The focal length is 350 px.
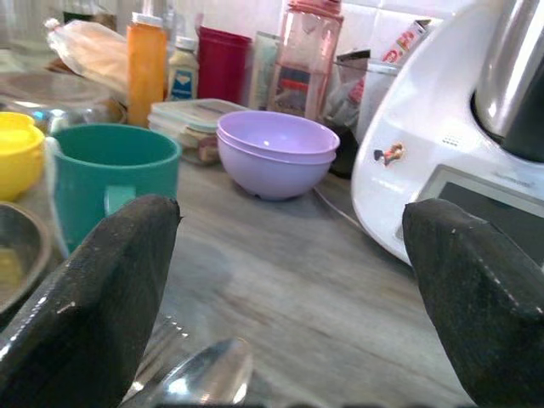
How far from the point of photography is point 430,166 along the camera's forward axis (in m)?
0.312

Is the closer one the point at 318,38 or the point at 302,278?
the point at 302,278

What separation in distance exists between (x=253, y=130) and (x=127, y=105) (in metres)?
0.187

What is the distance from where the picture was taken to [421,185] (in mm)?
308

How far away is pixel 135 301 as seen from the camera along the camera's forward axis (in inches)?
2.70

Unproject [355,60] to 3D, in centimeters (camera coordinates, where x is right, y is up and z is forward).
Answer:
(12.0, 20.1, 50.3)

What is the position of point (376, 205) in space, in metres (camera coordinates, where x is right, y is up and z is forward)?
(0.095, -0.006, 0.318)

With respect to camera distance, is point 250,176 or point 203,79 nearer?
point 250,176

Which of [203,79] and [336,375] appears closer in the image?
[336,375]

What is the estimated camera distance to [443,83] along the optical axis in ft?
1.133

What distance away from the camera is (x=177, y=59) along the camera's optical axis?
600mm

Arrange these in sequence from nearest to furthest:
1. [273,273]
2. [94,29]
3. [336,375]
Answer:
[336,375] < [273,273] < [94,29]

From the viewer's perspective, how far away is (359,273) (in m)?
0.293

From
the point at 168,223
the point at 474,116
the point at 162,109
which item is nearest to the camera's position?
the point at 168,223

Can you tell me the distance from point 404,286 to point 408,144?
0.133 m

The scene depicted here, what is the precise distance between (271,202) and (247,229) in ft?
0.211

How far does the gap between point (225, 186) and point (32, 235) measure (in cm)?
20.8

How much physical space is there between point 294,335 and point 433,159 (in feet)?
0.669

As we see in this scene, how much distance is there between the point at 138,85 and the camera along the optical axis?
0.461 meters

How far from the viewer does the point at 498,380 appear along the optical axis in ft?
0.203

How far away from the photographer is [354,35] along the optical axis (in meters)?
0.552

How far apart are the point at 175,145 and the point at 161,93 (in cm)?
28.1

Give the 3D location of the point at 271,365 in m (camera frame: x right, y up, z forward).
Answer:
(-0.001, -0.094, 0.195)
